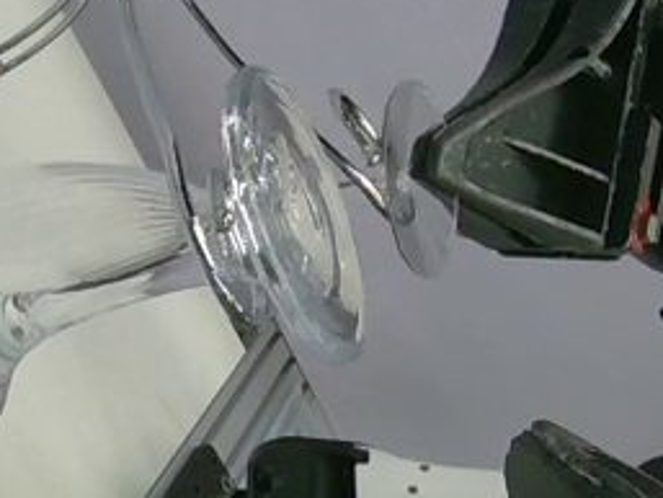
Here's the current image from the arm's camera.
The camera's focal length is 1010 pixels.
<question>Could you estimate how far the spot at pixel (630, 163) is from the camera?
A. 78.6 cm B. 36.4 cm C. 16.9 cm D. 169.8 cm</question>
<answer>B</answer>
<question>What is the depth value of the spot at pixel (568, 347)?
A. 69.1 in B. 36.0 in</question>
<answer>B</answer>
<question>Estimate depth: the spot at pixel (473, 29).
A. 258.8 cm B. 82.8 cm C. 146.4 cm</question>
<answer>B</answer>
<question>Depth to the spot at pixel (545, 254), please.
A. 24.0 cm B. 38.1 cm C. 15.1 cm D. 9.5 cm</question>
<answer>B</answer>
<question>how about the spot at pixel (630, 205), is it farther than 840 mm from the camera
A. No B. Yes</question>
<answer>A</answer>
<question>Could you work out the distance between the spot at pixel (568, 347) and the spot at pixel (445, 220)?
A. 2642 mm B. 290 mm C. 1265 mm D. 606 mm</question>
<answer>D</answer>
